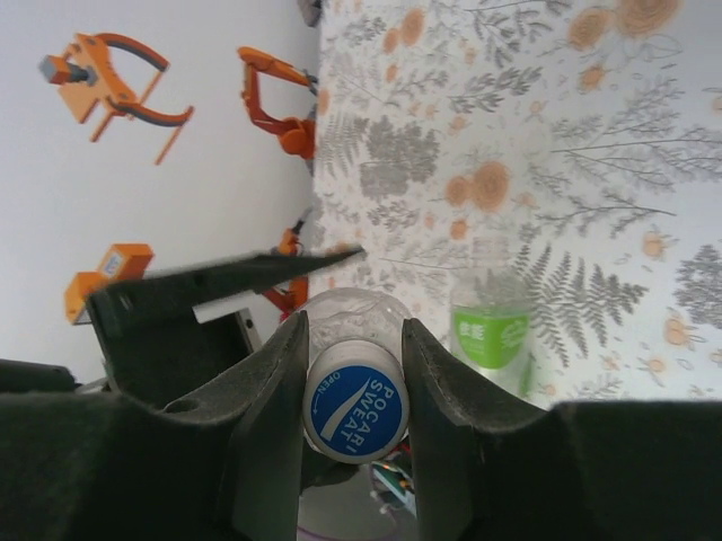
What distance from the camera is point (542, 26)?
0.361 meters

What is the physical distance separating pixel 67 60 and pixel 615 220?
25.94 inches

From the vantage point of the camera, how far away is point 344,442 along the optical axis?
12.0cm

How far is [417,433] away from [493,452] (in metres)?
0.066

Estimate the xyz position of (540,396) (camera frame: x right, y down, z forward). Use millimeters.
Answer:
(151, 108, 375)

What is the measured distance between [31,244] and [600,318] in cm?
66.5

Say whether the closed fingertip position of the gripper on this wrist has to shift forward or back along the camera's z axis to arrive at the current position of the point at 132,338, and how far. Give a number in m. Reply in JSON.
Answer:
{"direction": "forward", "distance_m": 0.048}

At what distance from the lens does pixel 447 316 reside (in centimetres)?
46.7

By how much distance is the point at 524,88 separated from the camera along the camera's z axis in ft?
1.238

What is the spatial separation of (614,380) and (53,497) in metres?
0.362

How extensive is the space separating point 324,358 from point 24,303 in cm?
63.7

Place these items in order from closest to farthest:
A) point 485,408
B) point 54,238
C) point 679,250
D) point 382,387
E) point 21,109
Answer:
point 485,408 < point 382,387 < point 679,250 < point 21,109 < point 54,238

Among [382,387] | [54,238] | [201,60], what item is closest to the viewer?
[382,387]

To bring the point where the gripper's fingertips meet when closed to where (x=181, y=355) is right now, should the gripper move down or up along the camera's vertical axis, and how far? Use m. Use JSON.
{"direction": "down", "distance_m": 0.023}

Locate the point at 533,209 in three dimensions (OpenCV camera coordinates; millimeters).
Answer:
(144, -51, 374)

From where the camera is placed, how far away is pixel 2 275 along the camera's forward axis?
56.6 centimetres

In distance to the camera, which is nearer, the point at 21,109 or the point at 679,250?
the point at 679,250

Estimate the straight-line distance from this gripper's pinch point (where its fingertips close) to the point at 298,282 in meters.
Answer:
0.662

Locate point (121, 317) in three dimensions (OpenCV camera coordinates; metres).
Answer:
(-0.103, 0.021, 0.188)

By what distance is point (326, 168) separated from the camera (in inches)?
26.65

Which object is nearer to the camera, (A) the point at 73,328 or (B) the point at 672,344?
(B) the point at 672,344

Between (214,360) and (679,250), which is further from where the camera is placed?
(679,250)

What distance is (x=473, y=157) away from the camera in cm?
42.8

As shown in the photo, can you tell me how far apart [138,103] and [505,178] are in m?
0.520

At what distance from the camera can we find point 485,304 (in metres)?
0.424

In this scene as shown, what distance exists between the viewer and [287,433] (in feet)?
0.323

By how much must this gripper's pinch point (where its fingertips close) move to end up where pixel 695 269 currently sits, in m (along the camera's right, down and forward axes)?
(0.211, -0.018, 0.127)
